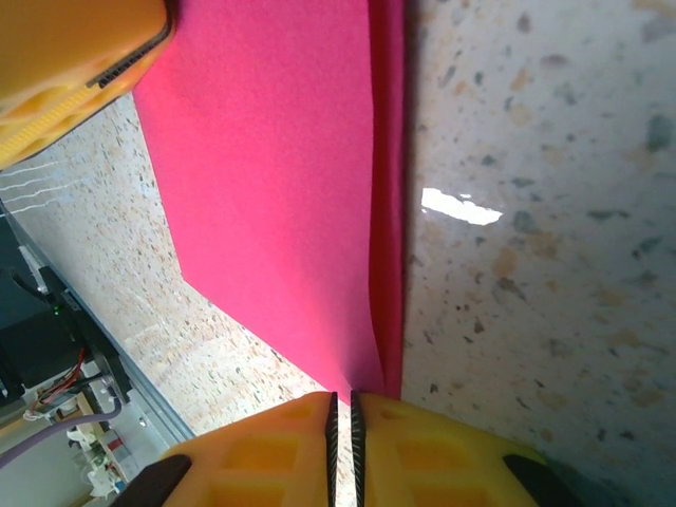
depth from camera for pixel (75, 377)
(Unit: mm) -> 402 millimetres
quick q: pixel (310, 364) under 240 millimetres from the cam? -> yep
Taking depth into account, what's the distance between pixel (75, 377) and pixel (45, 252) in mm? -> 140 millimetres
